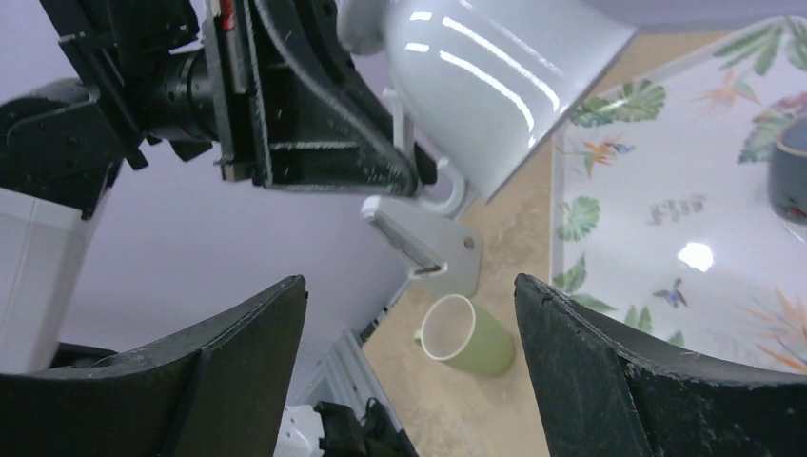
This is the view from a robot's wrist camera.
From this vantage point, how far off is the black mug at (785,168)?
I'd estimate 342 millimetres.
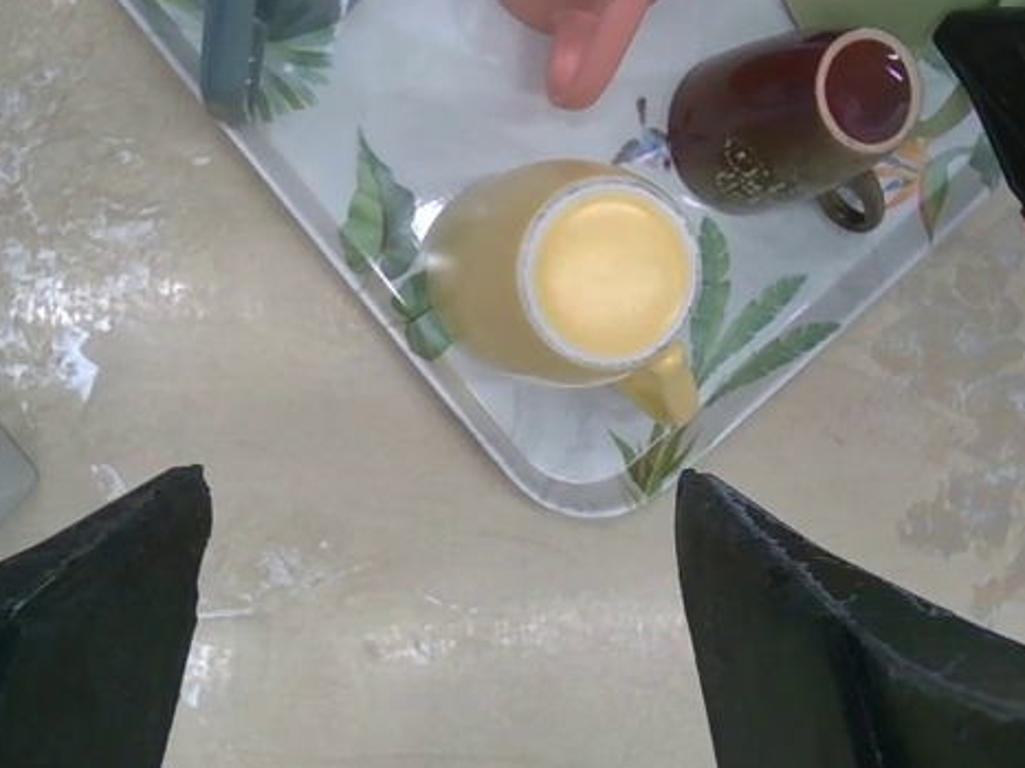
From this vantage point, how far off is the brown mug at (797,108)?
I'd estimate 315 millimetres.
